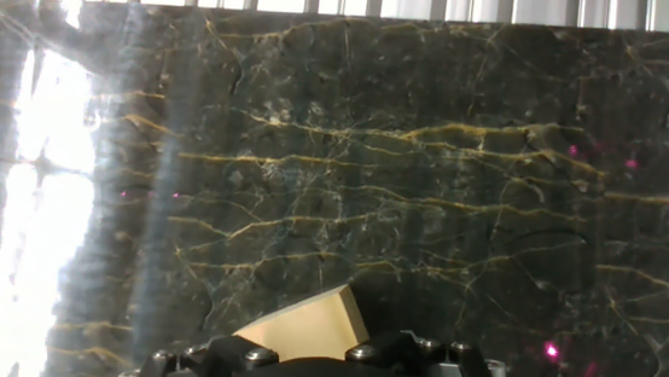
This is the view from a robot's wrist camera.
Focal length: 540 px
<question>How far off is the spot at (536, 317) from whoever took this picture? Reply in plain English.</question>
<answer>I'd say 30.9 centimeters.</answer>
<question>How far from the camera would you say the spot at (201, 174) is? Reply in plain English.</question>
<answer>I'd say 33.7 centimeters.</answer>
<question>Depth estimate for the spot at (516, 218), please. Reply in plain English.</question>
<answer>The depth is 31.6 centimeters.</answer>
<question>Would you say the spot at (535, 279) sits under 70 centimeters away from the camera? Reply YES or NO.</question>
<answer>YES</answer>
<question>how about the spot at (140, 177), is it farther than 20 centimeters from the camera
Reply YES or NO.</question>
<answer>YES</answer>
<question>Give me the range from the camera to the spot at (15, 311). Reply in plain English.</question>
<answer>About 34.0 centimeters from the camera.</answer>
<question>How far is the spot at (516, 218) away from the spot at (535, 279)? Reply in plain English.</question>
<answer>My estimate is 3.6 centimeters.</answer>
